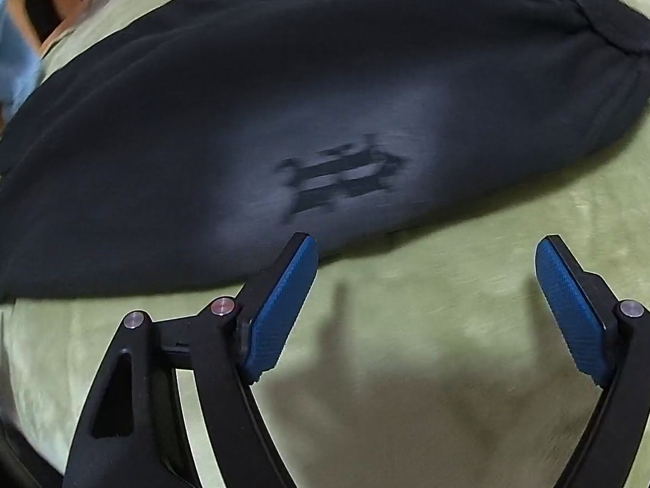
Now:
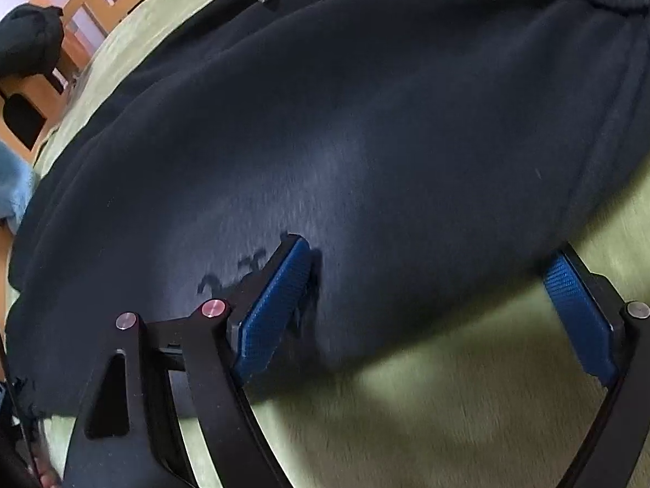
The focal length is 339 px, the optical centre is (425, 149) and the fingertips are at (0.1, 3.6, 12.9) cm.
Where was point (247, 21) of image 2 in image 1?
out of view
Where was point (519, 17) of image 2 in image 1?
[554, 38]
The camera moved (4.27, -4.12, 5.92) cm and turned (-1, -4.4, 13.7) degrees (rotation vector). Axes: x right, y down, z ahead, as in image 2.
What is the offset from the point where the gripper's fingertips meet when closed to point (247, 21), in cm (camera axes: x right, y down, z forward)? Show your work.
In image 1: out of view, so can't triangulate
Depth ~ 23.1 cm
Right of the camera ~ -14.3 cm
Down from the camera ~ -10.4 cm
Offset = (right, down, depth) - fingertips = (-14.3, -10.4, 23.1) - (0.1, 3.6, 12.9) = (-14.4, -14.0, 10.2) cm
Would closing now pinch that exact spot? no
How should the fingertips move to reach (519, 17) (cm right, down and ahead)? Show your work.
In image 1: (554, 38)
Lens distortion: too large to triangulate
Depth ~ 15.7 cm
Right of the camera ~ 4.7 cm
Down from the camera ~ -6.7 cm
Offset = (right, down, depth) - fingertips = (4.7, -6.7, 15.7) - (0.1, 3.6, 12.9) = (4.6, -10.3, 2.8) cm
Would closing now pinch that exact spot? no
